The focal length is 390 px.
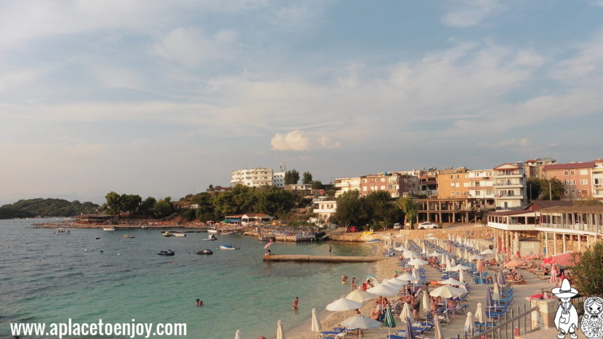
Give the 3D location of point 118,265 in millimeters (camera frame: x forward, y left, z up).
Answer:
(50046, 23361, -12325)

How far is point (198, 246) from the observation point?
6849 cm

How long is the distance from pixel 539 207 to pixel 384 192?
3794cm

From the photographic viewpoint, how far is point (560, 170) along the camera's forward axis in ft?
242

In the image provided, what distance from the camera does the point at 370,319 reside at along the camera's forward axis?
15.9 meters

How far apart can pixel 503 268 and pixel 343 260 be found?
1977 centimetres

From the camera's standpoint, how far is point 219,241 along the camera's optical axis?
7572cm

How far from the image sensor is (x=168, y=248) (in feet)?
223

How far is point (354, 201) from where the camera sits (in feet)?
248

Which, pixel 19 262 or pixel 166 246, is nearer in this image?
pixel 19 262

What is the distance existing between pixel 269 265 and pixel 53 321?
23.7m

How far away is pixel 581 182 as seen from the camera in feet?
229

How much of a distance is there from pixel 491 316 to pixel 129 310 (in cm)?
2308

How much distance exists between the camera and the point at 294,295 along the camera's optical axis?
97.4 feet

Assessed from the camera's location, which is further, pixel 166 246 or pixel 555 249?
pixel 166 246

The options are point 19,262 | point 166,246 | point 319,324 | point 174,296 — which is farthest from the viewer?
point 166,246

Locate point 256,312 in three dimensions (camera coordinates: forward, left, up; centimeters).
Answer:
(2521, 291, -927)

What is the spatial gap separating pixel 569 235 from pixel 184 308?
3139 centimetres

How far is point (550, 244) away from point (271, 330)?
2955 centimetres

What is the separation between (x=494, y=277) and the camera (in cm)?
2474

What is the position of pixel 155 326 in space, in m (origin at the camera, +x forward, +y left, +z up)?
(23.33, 8.72, -9.39)

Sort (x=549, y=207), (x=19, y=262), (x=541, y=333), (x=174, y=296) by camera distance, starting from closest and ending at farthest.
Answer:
(x=541, y=333) < (x=174, y=296) < (x=549, y=207) < (x=19, y=262)

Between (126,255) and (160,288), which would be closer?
(160,288)
